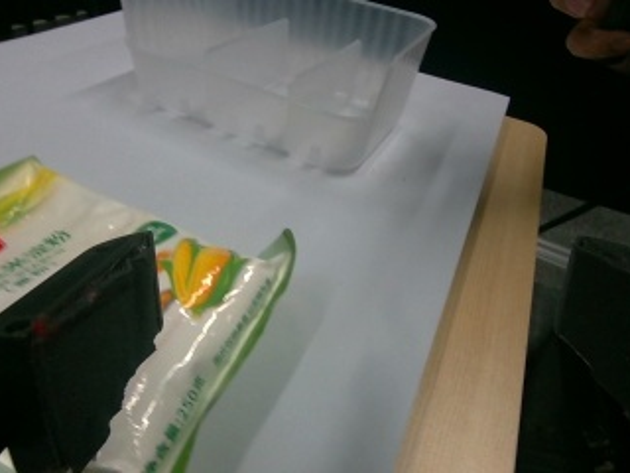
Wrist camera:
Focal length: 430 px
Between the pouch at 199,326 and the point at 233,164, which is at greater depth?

point at 233,164

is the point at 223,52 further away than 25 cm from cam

yes

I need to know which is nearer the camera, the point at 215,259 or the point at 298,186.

point at 215,259

